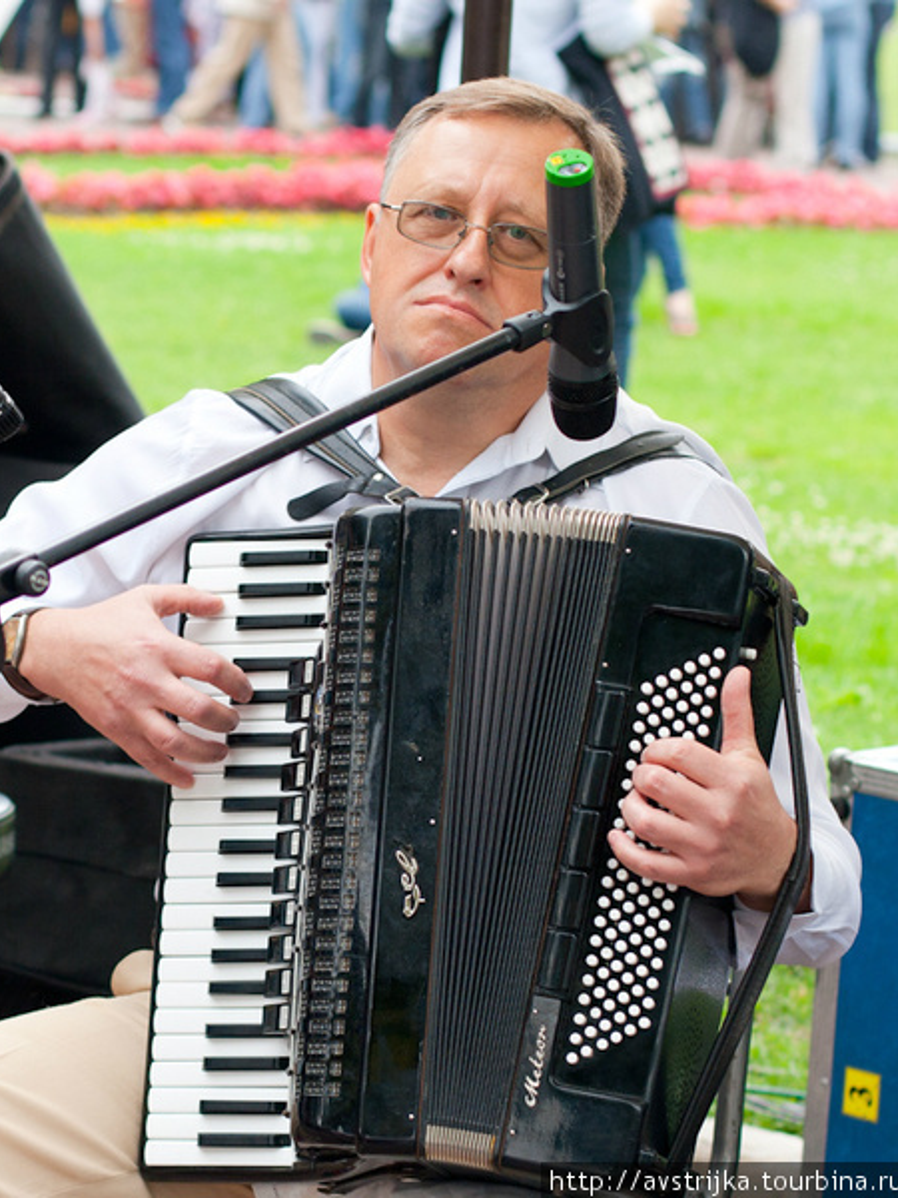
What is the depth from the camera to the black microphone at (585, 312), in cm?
434.8
